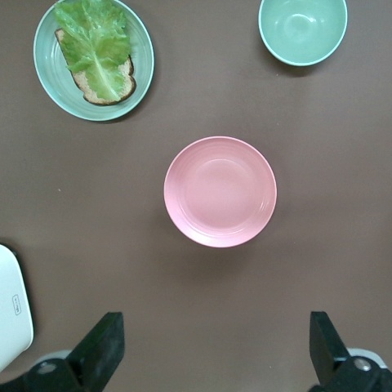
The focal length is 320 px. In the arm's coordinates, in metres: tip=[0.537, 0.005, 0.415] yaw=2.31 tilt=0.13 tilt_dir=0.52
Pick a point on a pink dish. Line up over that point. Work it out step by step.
Pink dish: pixel (221, 190)
Spot straight below the gripper: (238, 185)
Gap right in the picture ≈ -0.032 m
Gap up in the picture ≈ -0.010 m
Picture right, in the arm's axes = (cos(yaw), sin(yaw)) = (cos(2.31), sin(2.31)) = (-0.674, 0.739)
Picture up, in the arm's axes = (-sin(yaw), cos(yaw)) = (-0.739, -0.674)
Move = gap right × picture right + gap up × picture up = -0.032 × (-0.674, 0.739) + (-0.010) × (-0.739, -0.674) = (0.029, -0.017) m
Goal = tip + move = (0.537, 0.005) + (0.029, -0.017) = (0.566, -0.012) m
Length of the move = √(0.029² + (-0.017)²) = 0.034 m
Lined up before moving (within 0.02 m)? 0.034 ≥ 0.02, so no
